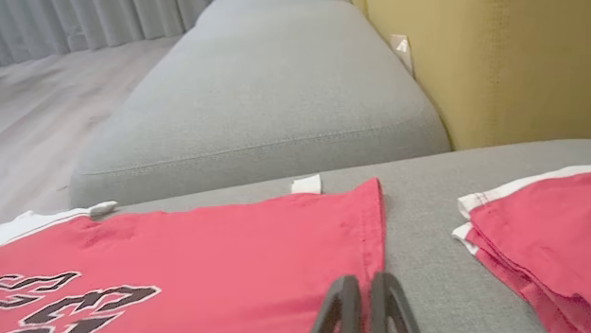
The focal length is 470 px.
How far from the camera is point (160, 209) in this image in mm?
449

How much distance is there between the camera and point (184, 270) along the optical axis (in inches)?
12.24

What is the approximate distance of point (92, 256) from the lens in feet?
1.185

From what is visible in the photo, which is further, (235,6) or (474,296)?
(235,6)

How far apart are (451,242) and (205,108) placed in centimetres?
52.7

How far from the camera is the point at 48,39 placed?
389.7cm

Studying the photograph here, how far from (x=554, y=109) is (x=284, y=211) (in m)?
0.394

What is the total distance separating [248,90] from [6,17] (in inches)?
148.32

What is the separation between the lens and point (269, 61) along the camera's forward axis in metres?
0.918

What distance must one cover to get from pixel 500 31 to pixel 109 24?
373.9 cm

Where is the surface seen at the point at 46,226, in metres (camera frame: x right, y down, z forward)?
(-0.216, 0.054, 0.431)

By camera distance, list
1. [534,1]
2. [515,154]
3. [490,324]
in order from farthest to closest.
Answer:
[534,1]
[515,154]
[490,324]

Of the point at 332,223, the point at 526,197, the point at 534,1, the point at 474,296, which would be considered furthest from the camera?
the point at 534,1

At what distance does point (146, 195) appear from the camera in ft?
2.199

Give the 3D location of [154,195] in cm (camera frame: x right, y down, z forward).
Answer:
(-19.1, 4.2, 67.1)

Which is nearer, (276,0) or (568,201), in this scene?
(568,201)

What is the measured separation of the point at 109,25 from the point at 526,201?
13.039ft

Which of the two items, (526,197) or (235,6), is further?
(235,6)

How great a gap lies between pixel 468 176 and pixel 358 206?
0.114 meters

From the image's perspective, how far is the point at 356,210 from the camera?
0.353 metres

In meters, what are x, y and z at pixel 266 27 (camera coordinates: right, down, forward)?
(-0.067, -0.333, 1.236)

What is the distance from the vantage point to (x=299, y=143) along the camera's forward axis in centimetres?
65.8

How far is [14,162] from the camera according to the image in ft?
6.114
